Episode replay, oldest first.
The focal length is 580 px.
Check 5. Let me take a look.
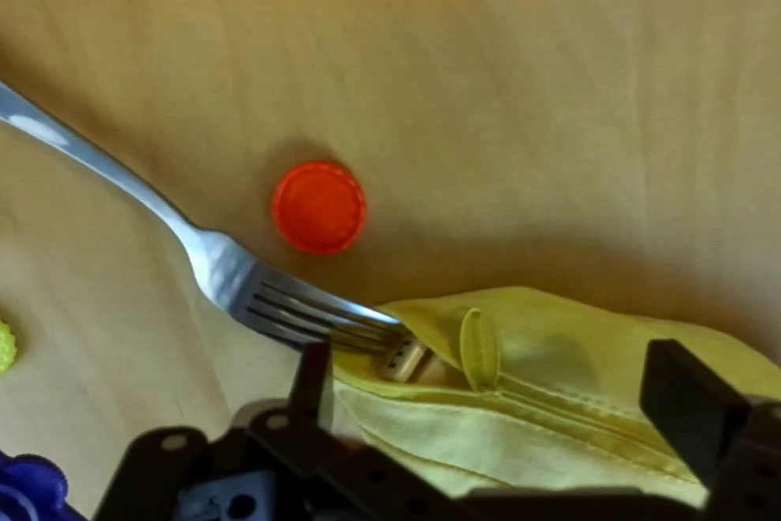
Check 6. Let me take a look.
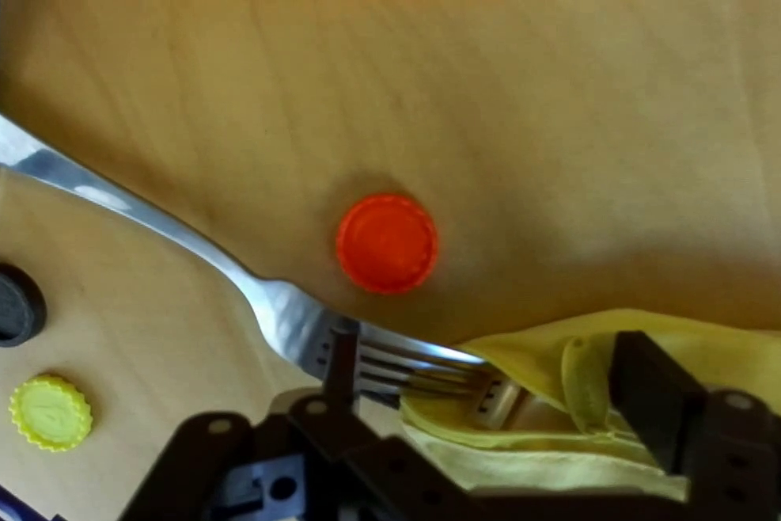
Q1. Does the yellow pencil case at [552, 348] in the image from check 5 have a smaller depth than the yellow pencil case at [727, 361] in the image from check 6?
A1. no

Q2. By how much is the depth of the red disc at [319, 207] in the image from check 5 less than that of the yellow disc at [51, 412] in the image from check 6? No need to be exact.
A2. 3 centimetres

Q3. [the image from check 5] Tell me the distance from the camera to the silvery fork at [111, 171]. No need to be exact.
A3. 20 centimetres

